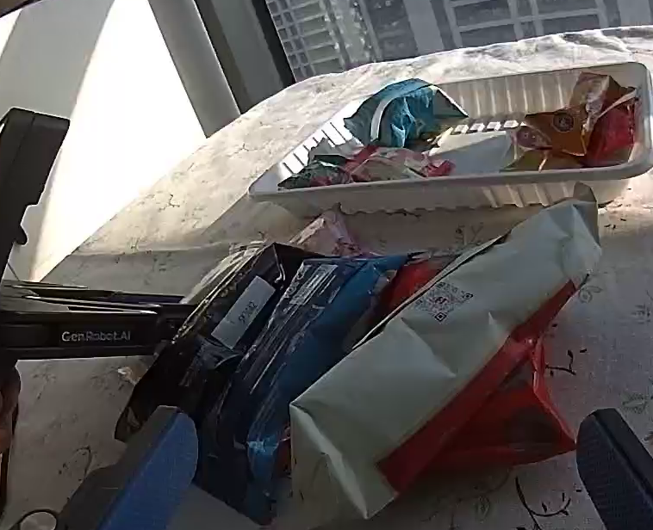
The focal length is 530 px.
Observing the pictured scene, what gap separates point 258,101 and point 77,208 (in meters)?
0.348

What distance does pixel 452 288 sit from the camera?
17.7cm

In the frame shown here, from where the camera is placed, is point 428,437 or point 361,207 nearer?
point 428,437

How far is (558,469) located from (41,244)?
635mm

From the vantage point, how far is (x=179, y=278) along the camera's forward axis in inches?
14.93

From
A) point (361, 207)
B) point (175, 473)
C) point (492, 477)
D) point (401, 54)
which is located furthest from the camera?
point (401, 54)

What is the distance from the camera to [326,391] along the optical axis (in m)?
0.159

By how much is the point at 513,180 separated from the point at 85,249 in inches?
17.28

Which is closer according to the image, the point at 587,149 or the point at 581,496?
the point at 581,496

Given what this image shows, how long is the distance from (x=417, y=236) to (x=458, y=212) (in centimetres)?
3.1

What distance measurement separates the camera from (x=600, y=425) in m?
0.092

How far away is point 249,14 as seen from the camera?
2.641 ft

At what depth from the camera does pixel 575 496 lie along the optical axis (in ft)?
0.472

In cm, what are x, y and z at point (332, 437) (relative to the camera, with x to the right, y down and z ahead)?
(0.1, 5.0, 15.1)

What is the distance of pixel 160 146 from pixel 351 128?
42.5cm

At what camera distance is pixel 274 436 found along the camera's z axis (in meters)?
0.191

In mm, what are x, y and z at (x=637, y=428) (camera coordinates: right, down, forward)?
(104, 56, 153)

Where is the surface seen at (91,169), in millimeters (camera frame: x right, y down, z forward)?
(-318, -128, 663)

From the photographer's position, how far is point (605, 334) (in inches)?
7.62

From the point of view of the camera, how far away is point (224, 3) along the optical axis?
0.763 m

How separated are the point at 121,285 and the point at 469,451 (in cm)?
33.1

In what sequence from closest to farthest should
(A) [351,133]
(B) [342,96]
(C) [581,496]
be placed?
(C) [581,496] → (A) [351,133] → (B) [342,96]

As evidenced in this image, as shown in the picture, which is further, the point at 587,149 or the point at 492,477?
the point at 587,149
